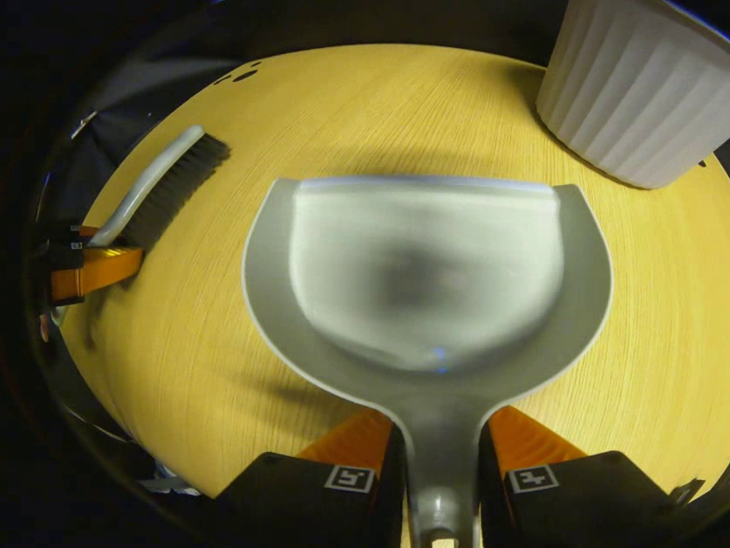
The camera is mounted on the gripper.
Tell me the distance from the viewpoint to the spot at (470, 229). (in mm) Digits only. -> 166
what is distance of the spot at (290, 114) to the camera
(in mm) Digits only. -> 270
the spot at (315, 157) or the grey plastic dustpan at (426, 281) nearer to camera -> grey plastic dustpan at (426, 281)
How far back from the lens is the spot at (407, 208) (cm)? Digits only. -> 17.7
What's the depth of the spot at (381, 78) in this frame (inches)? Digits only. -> 11.0
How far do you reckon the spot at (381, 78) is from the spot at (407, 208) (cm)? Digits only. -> 25.8
